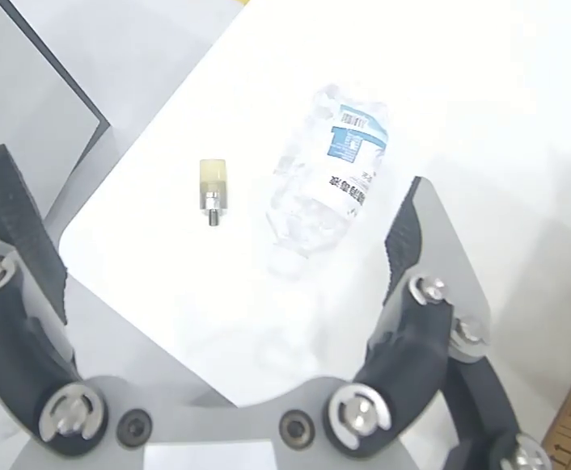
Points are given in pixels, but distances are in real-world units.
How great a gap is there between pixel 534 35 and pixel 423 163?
8.35 inches

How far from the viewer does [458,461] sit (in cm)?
8.6

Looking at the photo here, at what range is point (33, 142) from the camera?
675mm

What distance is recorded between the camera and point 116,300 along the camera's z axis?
340 mm

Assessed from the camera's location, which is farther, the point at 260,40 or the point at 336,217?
the point at 260,40

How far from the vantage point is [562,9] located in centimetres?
43.9

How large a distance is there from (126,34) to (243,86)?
842mm

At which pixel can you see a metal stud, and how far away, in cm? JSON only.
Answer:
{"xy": [213, 190], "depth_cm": 33.9}

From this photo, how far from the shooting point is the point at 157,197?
13.91 inches

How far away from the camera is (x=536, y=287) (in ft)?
1.291

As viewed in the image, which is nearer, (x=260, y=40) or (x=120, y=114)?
(x=260, y=40)

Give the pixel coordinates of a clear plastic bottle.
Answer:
[328,179]

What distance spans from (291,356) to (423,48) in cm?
34.0

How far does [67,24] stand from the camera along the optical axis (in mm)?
959

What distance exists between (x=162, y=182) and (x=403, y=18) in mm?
320

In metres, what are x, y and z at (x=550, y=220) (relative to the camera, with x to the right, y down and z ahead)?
(0.253, -0.015, 0.404)

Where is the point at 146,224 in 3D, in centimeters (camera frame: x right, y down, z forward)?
(-12.8, -0.9, 34.9)

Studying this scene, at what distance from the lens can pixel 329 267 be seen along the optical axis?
0.370 m

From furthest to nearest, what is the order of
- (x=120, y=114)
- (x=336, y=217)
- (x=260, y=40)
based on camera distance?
(x=120, y=114)
(x=260, y=40)
(x=336, y=217)
